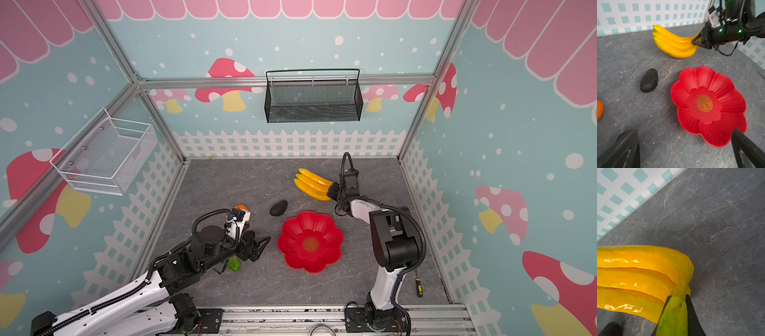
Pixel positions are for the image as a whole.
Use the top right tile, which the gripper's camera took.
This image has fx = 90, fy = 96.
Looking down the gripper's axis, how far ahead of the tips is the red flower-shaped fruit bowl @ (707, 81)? 28.0cm
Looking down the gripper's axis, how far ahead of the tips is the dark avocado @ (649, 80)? 20.4cm
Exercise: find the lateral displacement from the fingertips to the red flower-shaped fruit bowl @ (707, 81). 10.5cm to the right
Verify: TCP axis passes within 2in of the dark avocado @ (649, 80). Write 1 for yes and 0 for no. 0
